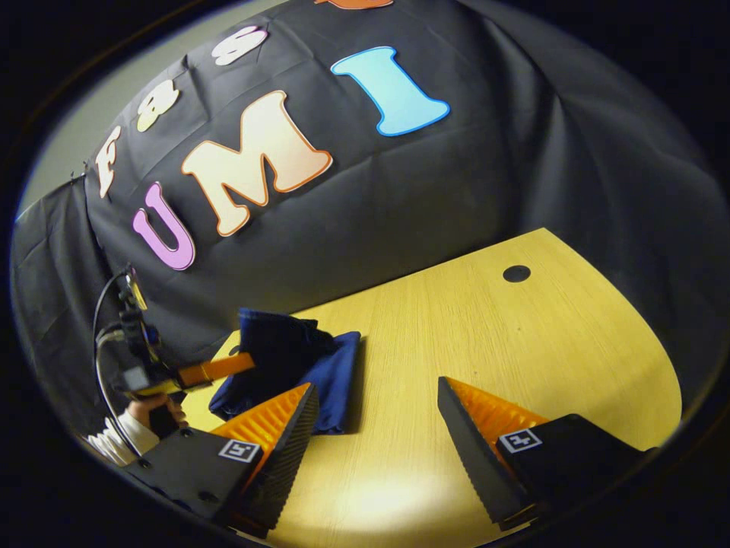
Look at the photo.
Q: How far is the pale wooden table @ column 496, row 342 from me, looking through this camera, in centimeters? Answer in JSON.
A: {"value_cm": 34.2}
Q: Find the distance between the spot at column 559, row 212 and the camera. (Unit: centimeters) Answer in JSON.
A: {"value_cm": 50.9}
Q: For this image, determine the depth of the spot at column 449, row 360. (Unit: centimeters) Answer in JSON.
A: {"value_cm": 36.3}
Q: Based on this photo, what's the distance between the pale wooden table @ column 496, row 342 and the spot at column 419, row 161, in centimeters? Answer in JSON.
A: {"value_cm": 45.2}
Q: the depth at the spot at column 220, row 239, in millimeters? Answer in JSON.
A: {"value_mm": 649}
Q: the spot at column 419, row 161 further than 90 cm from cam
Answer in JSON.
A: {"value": false}
